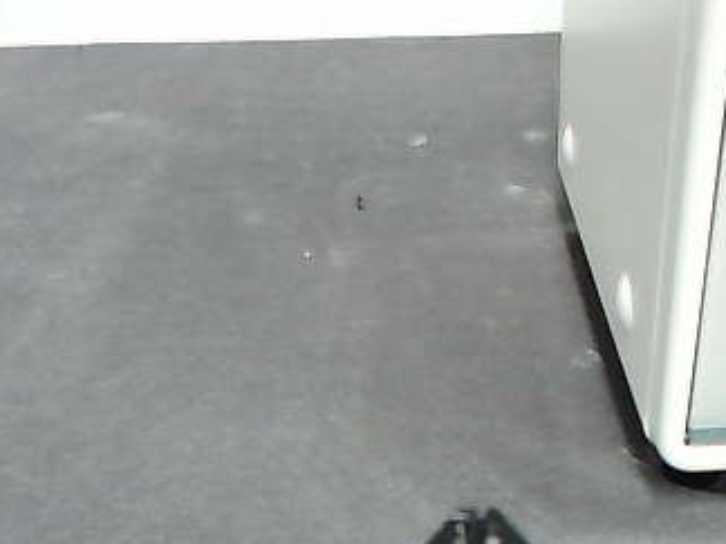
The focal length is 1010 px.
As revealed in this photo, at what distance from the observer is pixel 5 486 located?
326 mm

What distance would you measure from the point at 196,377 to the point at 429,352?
3.30 inches

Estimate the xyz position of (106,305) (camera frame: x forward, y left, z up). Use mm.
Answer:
(419, 101, -14)

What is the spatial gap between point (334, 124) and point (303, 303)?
0.194 meters

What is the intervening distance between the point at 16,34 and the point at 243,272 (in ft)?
1.258

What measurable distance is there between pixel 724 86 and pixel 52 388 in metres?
0.255

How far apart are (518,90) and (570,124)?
218 millimetres

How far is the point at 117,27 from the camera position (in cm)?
72.8

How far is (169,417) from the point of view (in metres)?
0.350

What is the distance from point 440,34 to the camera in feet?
2.343

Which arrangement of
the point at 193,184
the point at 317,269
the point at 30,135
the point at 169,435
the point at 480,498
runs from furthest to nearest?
1. the point at 30,135
2. the point at 193,184
3. the point at 317,269
4. the point at 169,435
5. the point at 480,498

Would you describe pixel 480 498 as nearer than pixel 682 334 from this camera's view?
No

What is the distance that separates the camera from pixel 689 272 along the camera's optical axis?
24.6 cm

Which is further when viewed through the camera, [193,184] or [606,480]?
[193,184]

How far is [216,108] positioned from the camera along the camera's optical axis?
613mm

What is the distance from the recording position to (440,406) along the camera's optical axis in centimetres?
34.4

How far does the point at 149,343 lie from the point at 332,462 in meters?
0.105

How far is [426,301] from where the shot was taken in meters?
0.404

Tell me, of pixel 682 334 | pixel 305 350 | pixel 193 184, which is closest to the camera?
pixel 682 334

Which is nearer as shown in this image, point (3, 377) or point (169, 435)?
point (169, 435)

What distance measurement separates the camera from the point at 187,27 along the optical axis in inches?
28.58

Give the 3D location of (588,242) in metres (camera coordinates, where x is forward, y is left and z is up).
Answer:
(0.367, -0.082, 0.011)

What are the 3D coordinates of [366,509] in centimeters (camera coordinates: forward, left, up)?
(30.2, -0.1, -7.1)
